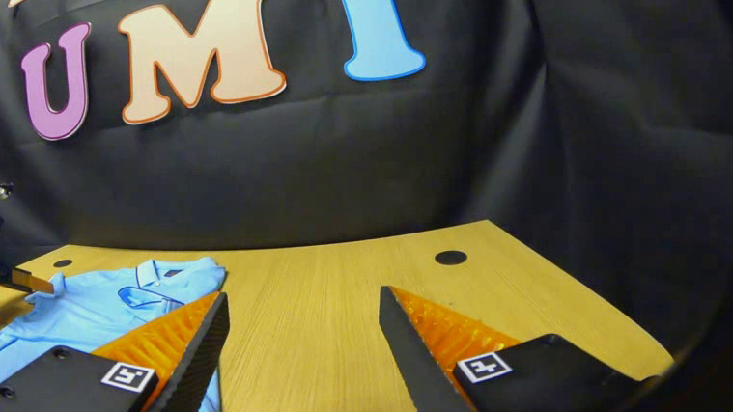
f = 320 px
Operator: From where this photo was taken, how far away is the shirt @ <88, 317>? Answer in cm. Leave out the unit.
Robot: 30.9
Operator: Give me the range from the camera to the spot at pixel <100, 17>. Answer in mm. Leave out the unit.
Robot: 381
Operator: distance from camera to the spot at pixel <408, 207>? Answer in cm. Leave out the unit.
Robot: 64.5
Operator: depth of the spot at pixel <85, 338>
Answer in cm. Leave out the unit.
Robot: 25.9
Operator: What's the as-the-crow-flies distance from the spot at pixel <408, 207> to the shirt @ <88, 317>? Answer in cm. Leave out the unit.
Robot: 64.4
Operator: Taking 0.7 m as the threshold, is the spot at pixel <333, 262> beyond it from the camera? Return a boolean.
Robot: False
